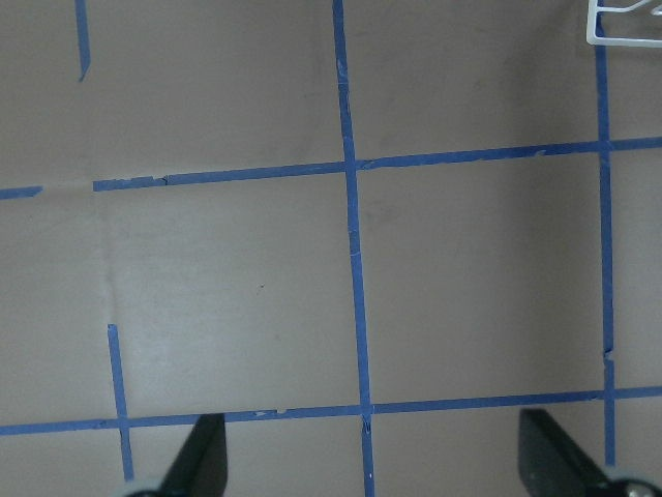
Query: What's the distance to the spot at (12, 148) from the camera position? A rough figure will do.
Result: I'd estimate 47 cm.
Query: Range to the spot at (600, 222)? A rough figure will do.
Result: About 46 cm from the camera.
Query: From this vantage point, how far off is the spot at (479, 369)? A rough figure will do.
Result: The depth is 47 cm.
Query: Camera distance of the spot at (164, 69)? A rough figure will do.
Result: The depth is 46 cm.
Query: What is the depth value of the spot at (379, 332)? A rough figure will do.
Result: Around 47 cm.
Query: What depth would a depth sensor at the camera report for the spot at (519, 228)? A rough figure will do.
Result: 46 cm or so.
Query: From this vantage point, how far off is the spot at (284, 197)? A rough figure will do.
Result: Maybe 47 cm.
